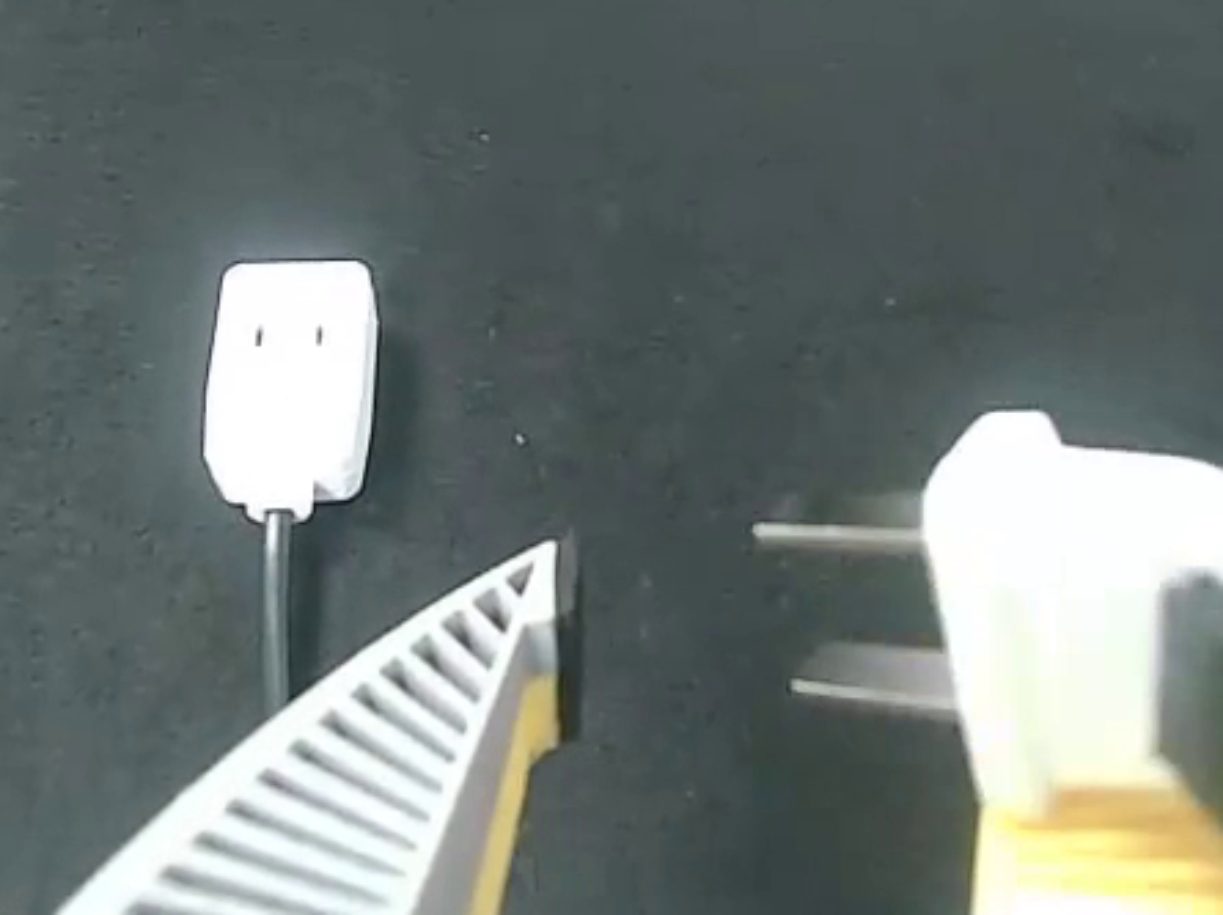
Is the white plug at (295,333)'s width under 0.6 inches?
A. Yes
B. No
B
